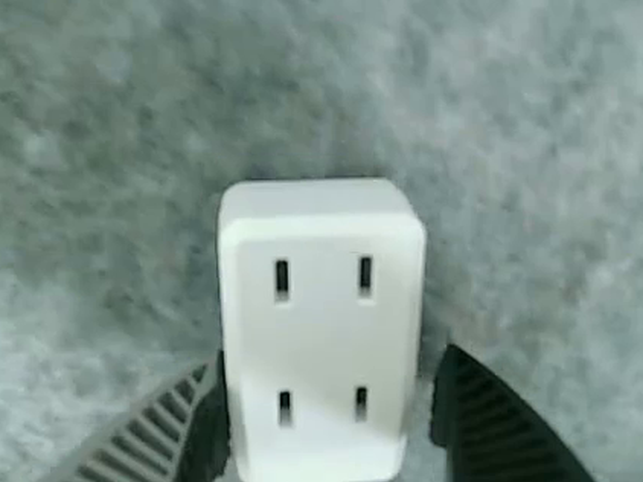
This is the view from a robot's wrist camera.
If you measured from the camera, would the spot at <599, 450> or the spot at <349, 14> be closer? spot at <349, 14>
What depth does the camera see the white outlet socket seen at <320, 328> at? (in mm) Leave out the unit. 102
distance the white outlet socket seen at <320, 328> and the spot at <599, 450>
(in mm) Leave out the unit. 71
